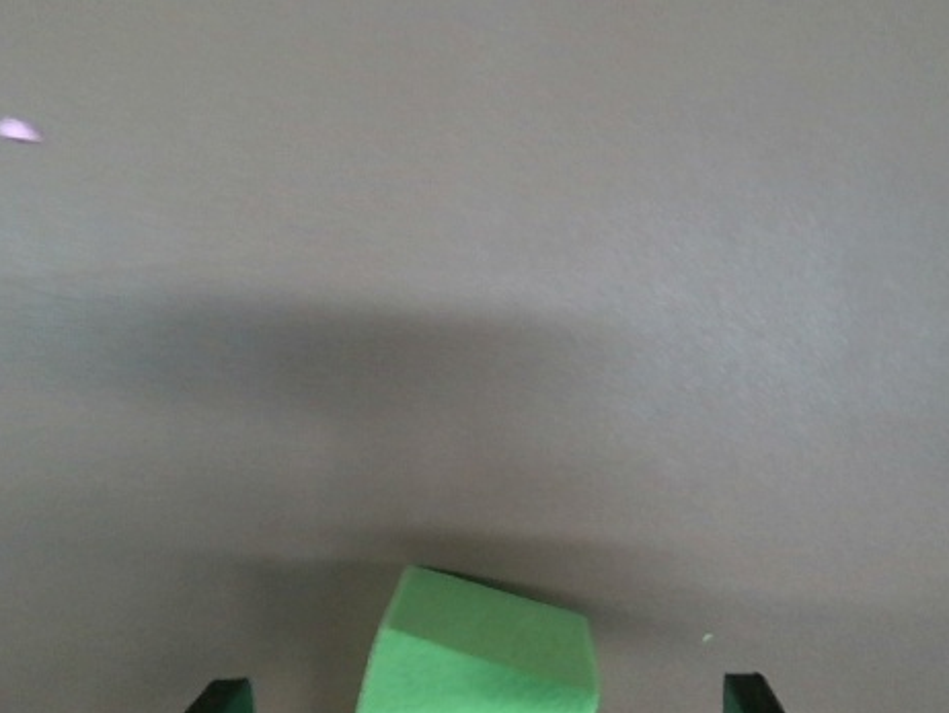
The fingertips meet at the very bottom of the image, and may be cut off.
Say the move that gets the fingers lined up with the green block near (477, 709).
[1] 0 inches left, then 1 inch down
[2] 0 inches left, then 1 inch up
1
